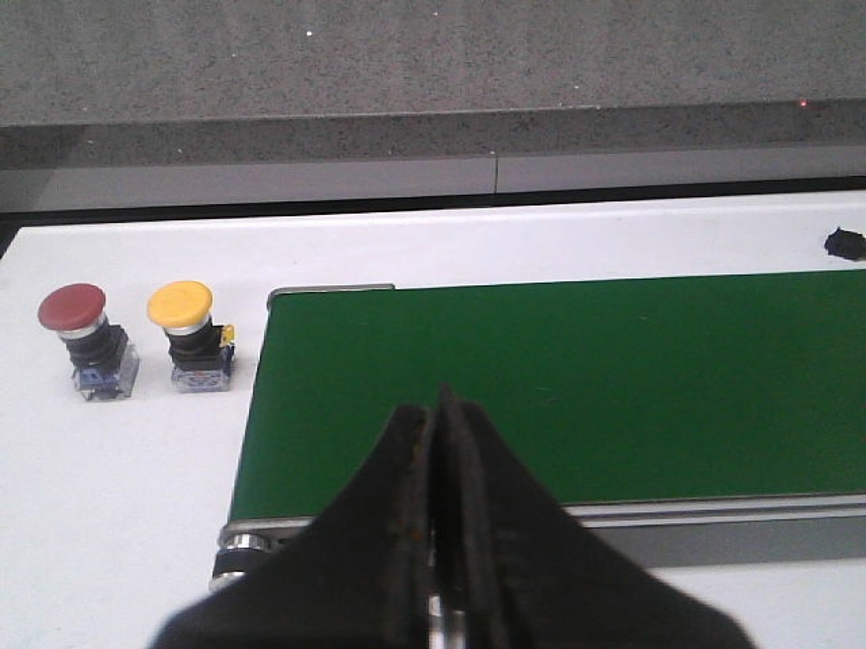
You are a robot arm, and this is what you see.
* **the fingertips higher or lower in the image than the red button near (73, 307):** lower
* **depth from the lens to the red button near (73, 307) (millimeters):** 400
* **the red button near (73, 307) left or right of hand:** left
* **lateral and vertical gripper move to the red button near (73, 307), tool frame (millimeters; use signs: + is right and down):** -210, 74
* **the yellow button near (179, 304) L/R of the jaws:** left
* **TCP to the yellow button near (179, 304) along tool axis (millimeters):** 279
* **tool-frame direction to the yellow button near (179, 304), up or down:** down
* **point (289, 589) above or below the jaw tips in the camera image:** below
